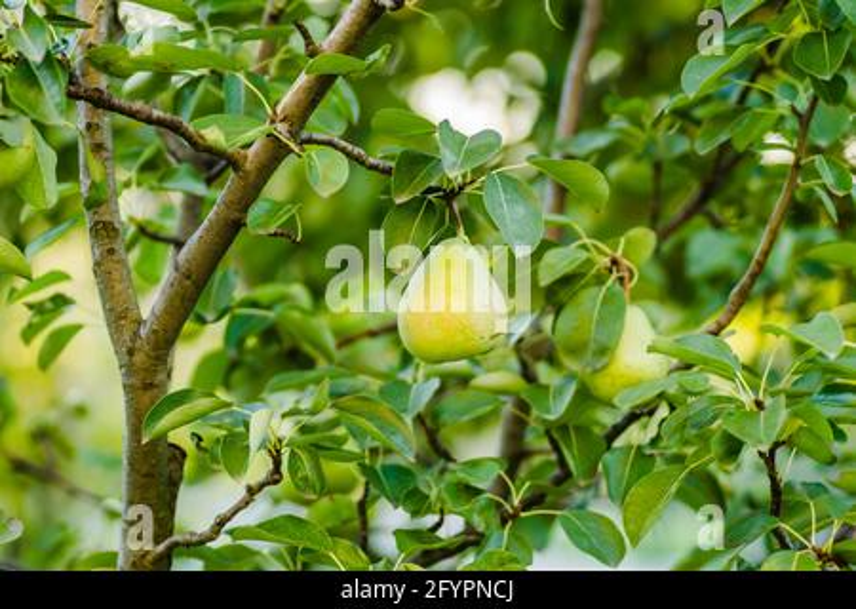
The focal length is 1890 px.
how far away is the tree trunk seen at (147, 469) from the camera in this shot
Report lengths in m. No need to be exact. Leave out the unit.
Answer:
1.3
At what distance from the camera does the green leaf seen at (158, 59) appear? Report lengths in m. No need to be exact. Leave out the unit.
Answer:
1.2
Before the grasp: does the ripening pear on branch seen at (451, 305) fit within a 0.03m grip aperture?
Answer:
no
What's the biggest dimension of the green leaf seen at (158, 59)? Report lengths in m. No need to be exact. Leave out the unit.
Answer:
0.1
